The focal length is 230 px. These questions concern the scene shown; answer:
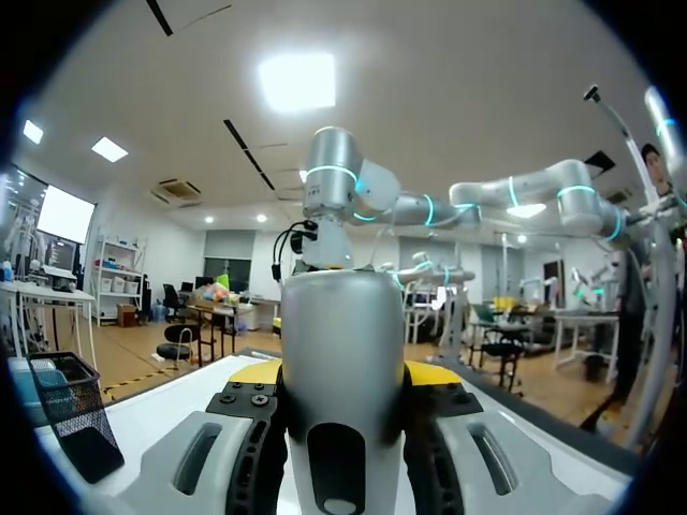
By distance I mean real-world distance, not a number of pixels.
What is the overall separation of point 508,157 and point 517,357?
90.80 inches

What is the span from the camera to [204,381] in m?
0.328

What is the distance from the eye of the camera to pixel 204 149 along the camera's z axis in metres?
2.200

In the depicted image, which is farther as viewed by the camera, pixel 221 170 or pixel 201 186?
pixel 201 186

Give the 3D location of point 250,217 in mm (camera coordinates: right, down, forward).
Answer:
(-2147, -1061, 4577)

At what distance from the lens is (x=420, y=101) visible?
5.274ft

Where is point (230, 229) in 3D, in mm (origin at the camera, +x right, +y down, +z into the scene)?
(-2997, -927, 5152)

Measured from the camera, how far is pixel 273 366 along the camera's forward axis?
92mm

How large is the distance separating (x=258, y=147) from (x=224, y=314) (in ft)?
6.432

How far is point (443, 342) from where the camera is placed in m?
1.949

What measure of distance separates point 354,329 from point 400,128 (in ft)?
8.189

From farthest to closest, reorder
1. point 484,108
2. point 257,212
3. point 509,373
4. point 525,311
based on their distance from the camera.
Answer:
point 257,212 → point 525,311 → point 509,373 → point 484,108

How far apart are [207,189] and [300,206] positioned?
1.783 meters

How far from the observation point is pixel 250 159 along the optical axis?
2566 mm

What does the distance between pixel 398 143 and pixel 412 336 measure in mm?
3611

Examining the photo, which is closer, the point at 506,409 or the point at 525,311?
the point at 506,409

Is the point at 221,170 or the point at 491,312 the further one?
the point at 221,170

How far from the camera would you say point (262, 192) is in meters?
3.558

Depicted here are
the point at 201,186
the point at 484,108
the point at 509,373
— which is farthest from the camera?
the point at 201,186

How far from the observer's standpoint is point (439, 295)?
4.658 meters

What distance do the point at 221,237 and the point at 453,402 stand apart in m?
6.095

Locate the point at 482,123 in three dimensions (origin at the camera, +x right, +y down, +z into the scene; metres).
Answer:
(1.371, -1.458, 1.699)

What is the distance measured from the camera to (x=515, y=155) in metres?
1.985
